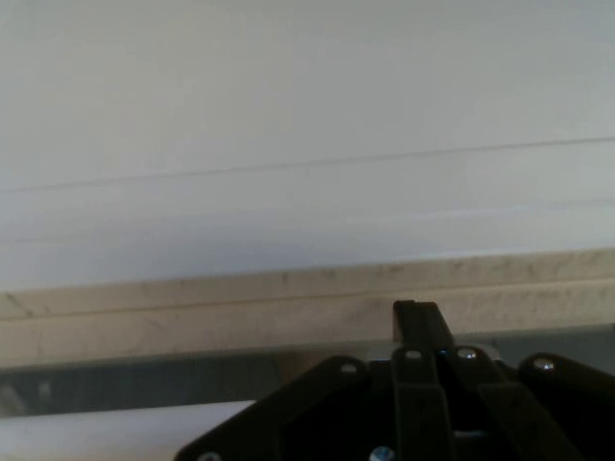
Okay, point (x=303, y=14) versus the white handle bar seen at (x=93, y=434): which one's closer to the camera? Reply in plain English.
Comparing point (x=303, y=14) and the white handle bar seen at (x=93, y=434), the smaller distance from the camera belongs to the white handle bar seen at (x=93, y=434).
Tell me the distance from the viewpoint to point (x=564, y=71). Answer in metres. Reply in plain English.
Point (x=564, y=71) is at a depth of 0.279 m.
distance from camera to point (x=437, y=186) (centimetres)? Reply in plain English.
The z-distance from the camera to point (x=437, y=186) is 23.5 cm.
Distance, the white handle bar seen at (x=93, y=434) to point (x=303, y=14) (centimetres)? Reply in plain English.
The distance from the white handle bar seen at (x=93, y=434) to point (x=303, y=14) is 23.7 cm.
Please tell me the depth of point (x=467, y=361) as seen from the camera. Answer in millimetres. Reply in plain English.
The distance from the camera to point (x=467, y=361) is 135 mm.
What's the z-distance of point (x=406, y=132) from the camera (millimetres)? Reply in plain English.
The camera is separated from point (x=406, y=132) by 258 mm.
